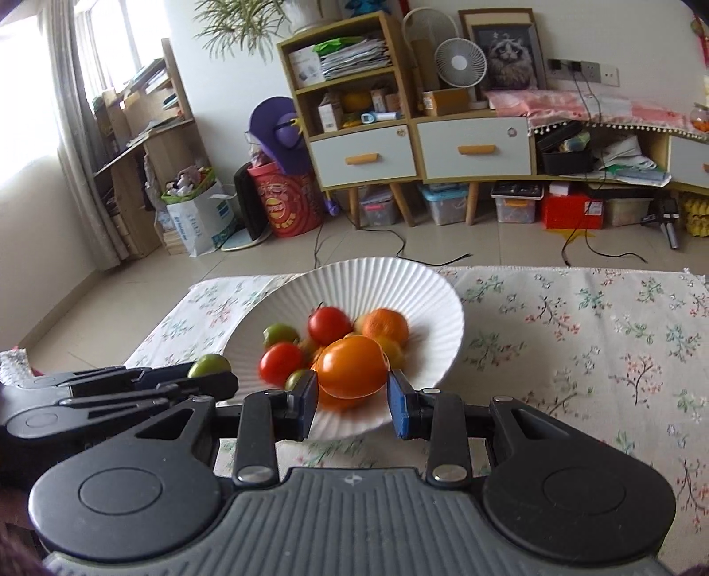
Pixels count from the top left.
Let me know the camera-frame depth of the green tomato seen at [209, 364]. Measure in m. Looks like 0.190m.
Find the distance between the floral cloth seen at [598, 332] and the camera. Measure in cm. Maybe 23.7cm.
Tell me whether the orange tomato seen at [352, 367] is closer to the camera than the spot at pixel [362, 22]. yes
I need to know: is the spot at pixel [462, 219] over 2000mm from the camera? no
